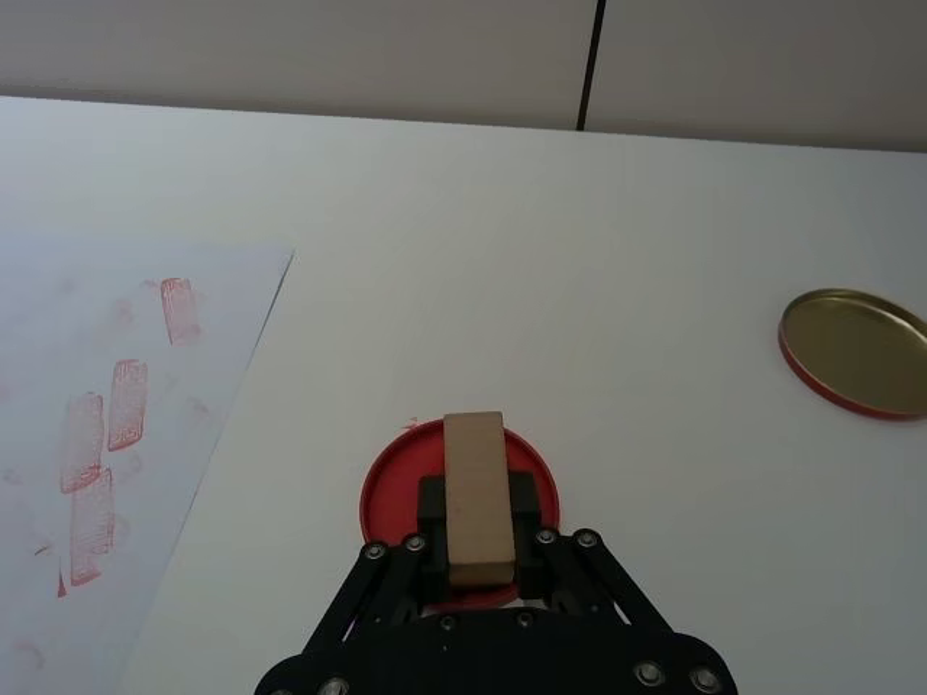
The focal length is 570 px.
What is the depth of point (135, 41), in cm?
33.3
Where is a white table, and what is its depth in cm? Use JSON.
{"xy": [436, 219], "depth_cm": 27.9}
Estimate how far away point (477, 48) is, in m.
0.32
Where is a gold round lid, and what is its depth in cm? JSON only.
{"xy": [853, 335], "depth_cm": 23.2}
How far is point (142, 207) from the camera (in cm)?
28.4
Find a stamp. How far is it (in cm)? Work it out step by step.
Position in the image: (478, 497)
Endpoints: (471, 413), (484, 587)
Size in pixels = √((484 − 471)² + (587 − 413)²) = 174 px
Actual size ≈ 4.9 cm
Depth = focal length × actual size ÷ size in pixels = 570 × 4.9 ÷ 174 = 16.1 cm
